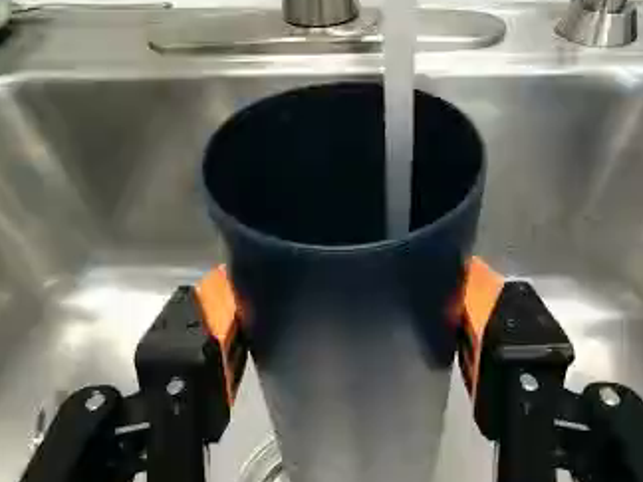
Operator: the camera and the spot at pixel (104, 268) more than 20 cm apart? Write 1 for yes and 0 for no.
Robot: 1
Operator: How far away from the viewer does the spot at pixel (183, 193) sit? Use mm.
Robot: 389 mm
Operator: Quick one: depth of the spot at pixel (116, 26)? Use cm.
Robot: 37.5 cm
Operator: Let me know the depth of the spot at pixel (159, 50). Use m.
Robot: 0.339 m
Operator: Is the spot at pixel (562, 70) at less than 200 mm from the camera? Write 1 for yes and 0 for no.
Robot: 0
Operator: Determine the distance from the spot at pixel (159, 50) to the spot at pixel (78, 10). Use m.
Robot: 0.127 m
